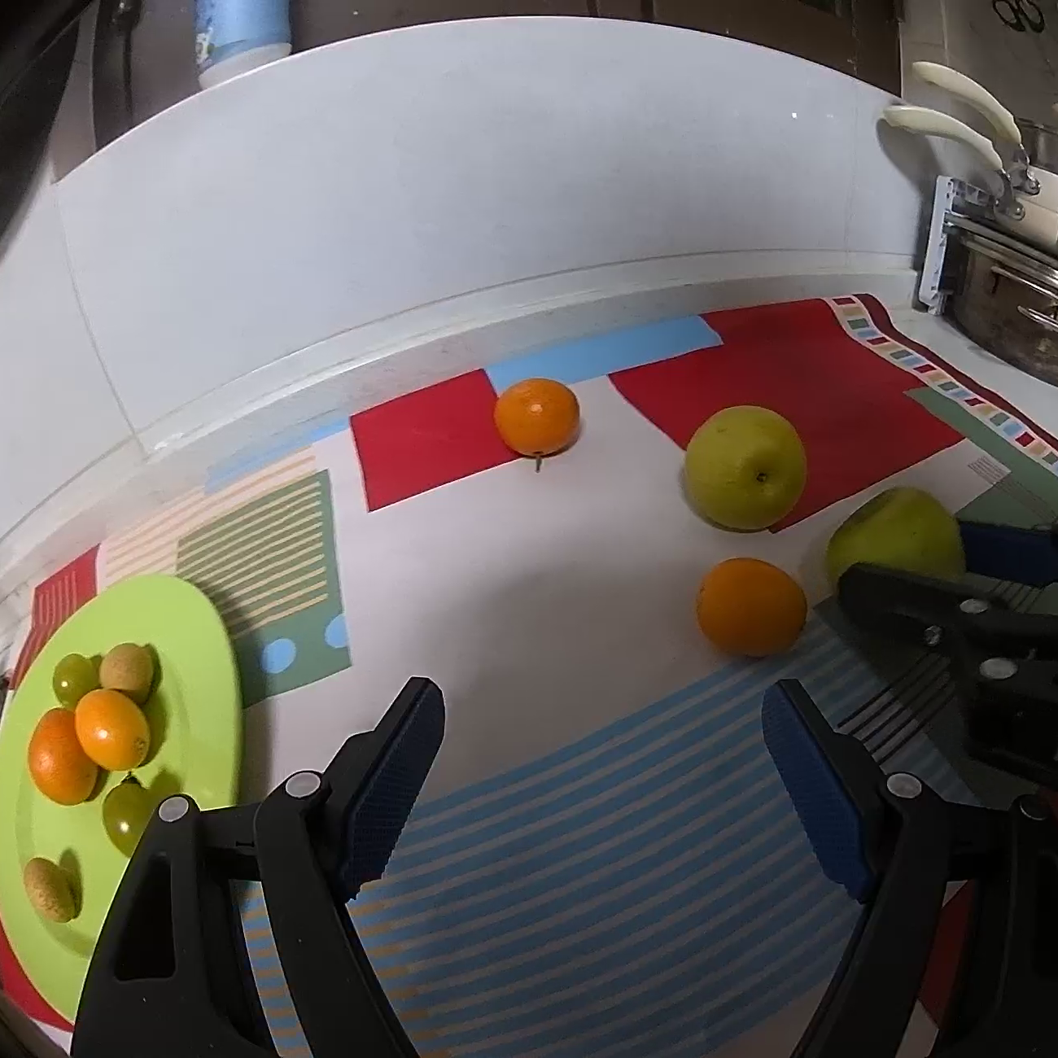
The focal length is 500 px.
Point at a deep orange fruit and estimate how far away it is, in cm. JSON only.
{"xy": [538, 413], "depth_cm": 22.3}
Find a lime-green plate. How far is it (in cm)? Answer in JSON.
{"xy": [194, 714], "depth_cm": 13.2}
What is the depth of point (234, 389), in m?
0.235
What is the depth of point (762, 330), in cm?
32.7
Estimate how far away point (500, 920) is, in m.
0.105
